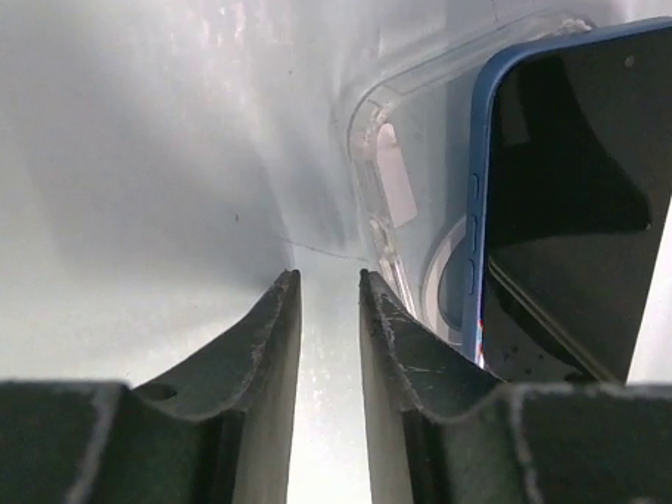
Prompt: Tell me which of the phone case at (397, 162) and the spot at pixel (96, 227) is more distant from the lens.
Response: I'd go with the phone case at (397, 162).

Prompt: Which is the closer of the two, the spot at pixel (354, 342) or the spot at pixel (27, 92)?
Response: The spot at pixel (27, 92) is the nearer one.

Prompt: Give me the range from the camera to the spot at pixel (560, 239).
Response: Approximately 0.178 m.

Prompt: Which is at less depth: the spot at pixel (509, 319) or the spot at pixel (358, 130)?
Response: The spot at pixel (358, 130) is nearer.

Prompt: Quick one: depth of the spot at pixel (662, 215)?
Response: That's 0.198 m.

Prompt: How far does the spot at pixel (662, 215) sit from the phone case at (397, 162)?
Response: Estimated: 0.108 m.

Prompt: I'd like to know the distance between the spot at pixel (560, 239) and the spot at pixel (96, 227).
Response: Just about 0.133 m.

